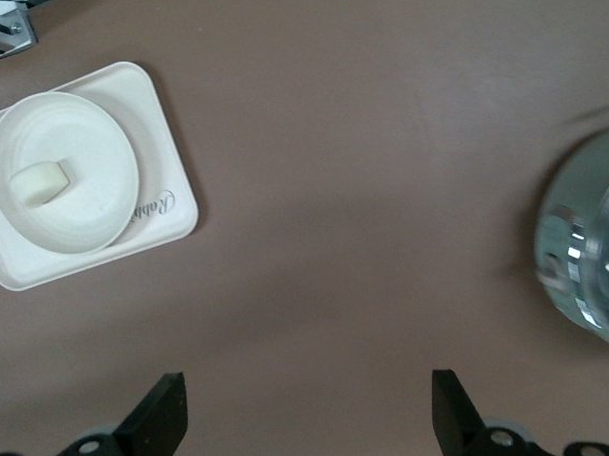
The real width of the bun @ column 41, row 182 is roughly 5 cm.
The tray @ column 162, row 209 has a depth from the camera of 52 cm.
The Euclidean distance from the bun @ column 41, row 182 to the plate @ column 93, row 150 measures 8 cm.
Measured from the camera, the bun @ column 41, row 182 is 53 cm away.
